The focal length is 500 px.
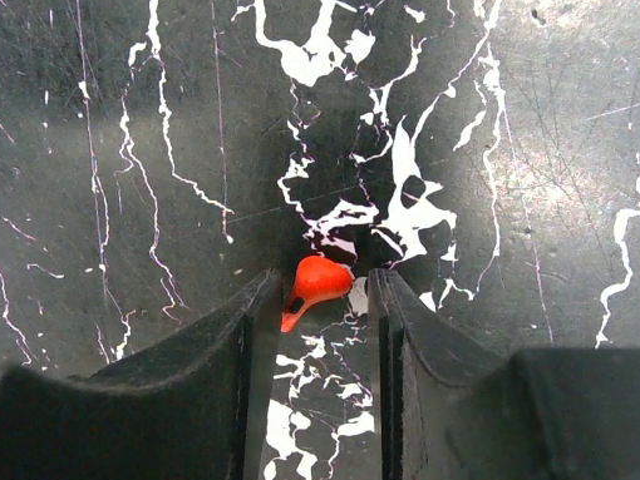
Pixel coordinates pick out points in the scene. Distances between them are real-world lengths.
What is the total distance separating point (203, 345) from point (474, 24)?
0.095 m

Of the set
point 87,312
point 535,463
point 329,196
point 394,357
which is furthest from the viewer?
point 87,312

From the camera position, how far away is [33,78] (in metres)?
0.143

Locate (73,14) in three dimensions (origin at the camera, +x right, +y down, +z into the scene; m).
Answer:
(-0.066, -0.060, 0.132)

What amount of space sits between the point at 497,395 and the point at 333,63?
0.105 meters

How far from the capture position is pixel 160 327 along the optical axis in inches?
6.97

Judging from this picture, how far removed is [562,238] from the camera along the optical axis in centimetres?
13.5

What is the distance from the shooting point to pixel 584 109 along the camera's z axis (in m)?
0.119

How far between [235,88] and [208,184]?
30 mm

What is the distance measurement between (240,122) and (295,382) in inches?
3.68

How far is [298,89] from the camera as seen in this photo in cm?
13.0

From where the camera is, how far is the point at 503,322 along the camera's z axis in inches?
5.95

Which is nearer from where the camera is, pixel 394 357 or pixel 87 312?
pixel 394 357

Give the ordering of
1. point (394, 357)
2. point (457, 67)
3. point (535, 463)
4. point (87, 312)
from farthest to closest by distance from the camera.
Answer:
point (87, 312) → point (457, 67) → point (394, 357) → point (535, 463)

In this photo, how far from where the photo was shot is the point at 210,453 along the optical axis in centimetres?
6.7

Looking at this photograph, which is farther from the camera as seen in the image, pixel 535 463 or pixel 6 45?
pixel 6 45

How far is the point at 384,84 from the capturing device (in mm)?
126

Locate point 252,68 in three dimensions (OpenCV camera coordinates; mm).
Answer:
(-18, -45, 130)

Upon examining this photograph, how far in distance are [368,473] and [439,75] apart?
149 millimetres

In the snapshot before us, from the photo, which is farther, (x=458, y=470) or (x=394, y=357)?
(x=394, y=357)

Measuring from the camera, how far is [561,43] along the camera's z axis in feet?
0.371

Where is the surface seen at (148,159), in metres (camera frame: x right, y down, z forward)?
(-0.050, -0.024, 0.148)

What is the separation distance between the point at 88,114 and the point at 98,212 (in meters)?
0.031
